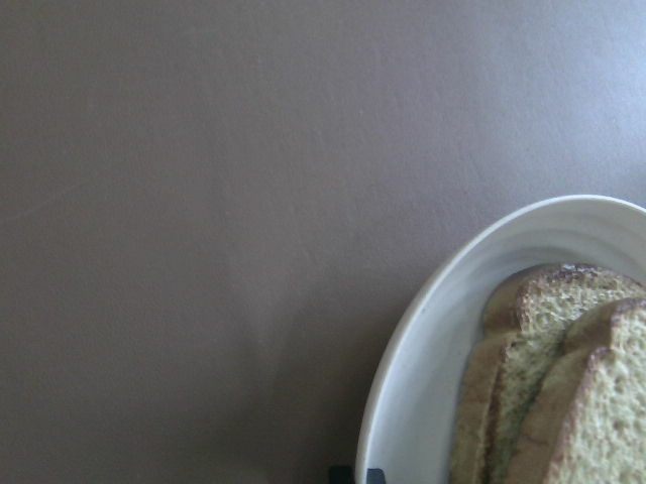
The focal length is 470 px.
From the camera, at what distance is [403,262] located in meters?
0.18

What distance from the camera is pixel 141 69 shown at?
161 mm

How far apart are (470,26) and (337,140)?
0.289ft

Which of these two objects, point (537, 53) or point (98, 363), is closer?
point (98, 363)

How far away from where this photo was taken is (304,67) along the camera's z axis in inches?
7.12

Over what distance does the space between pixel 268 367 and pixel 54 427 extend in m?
0.07

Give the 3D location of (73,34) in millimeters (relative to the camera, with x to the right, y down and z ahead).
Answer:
(-83, -70, 155)

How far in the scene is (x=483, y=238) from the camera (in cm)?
17.2

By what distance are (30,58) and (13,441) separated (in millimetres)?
118

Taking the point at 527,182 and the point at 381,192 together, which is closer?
the point at 381,192

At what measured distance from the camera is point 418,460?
0.16m

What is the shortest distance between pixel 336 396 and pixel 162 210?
0.292 ft

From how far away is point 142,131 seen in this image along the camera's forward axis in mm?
159

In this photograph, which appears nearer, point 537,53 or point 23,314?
point 23,314

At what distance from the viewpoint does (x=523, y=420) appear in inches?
5.86

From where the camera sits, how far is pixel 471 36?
209 millimetres

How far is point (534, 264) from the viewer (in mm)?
185

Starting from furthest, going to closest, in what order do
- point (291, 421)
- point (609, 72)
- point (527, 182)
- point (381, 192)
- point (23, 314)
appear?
point (609, 72), point (527, 182), point (381, 192), point (291, 421), point (23, 314)

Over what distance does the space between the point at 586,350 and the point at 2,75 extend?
204mm

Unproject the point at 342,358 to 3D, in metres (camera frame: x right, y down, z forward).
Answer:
(0.007, 0.041, 0.170)

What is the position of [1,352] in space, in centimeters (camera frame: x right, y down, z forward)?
(-9.5, 3.2, 13.8)

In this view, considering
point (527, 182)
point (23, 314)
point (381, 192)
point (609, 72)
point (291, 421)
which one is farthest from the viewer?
point (609, 72)
